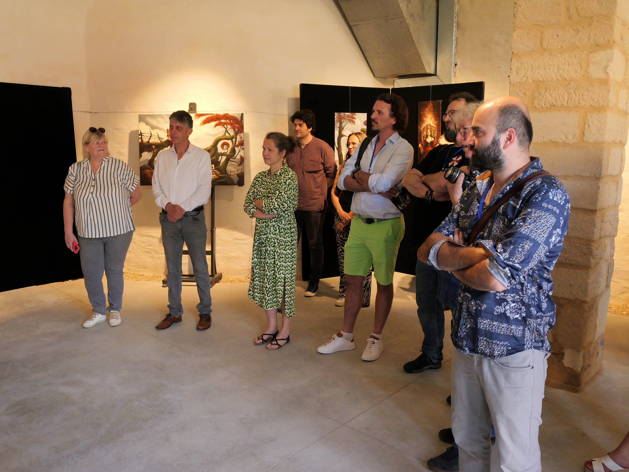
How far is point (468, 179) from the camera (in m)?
2.205
